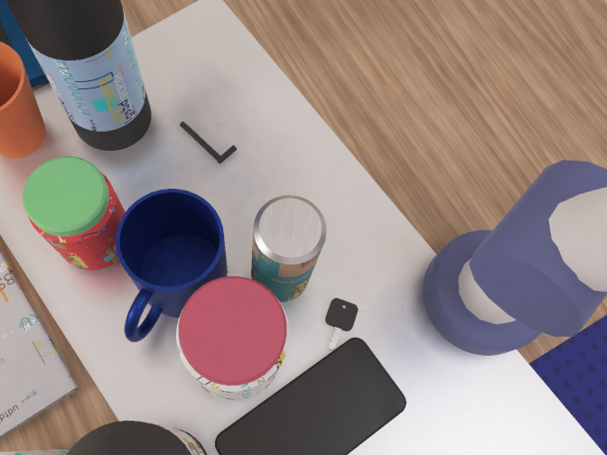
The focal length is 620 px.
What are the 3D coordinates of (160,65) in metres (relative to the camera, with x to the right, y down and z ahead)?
(-0.147, -0.166, 0.626)

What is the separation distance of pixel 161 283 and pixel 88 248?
8.1 centimetres

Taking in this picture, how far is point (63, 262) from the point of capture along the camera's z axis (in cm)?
55.0

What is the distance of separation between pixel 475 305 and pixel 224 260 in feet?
0.695

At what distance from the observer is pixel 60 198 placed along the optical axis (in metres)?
0.459

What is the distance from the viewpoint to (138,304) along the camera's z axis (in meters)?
0.453

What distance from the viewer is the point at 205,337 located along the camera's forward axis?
41.6 centimetres

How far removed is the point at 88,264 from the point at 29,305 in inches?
2.47

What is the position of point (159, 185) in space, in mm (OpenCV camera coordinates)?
(-138, -40, 583)

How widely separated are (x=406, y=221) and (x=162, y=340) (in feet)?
0.829

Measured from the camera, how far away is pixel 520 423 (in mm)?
542

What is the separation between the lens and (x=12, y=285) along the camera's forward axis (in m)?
0.530

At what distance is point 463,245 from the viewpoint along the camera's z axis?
554 mm

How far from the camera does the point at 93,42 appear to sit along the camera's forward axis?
440 millimetres

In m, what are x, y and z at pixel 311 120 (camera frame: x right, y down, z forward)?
(0.008, -0.108, 0.621)

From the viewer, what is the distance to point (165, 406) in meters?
0.518
